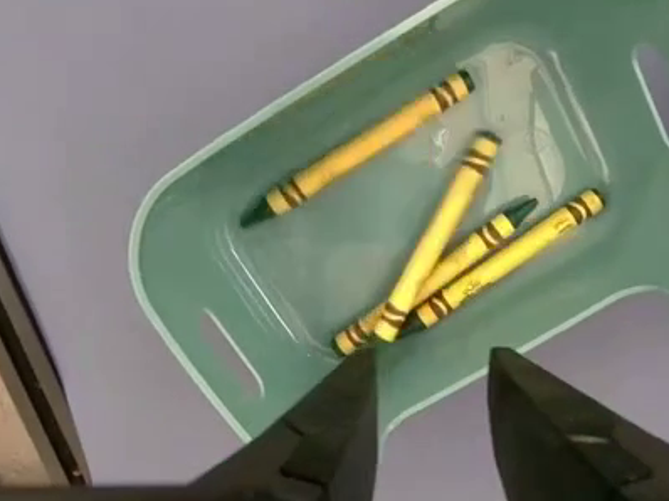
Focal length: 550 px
### how much left or right till im lined up with the green tray at [187, 216]
Give it in centimetres. Tell me briefly.
I'd say 7.0 cm left.

### Distance from the jaw tips to the green tray at [187, 216] along the approach axis in centimetres? Tell me briefly.
Roughly 6.3 cm ahead of the tips.

